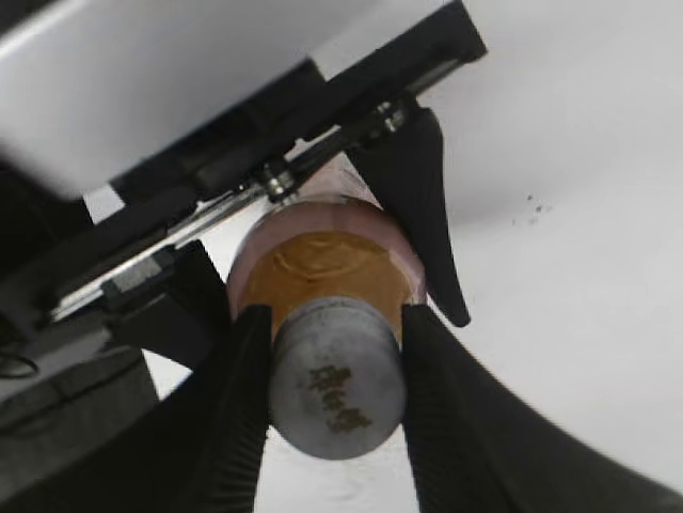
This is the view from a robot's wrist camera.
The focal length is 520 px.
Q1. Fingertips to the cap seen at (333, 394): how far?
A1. 2.4 centimetres

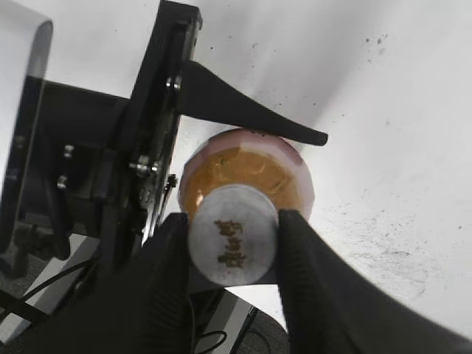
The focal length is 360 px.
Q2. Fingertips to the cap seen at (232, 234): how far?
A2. 1.2 centimetres

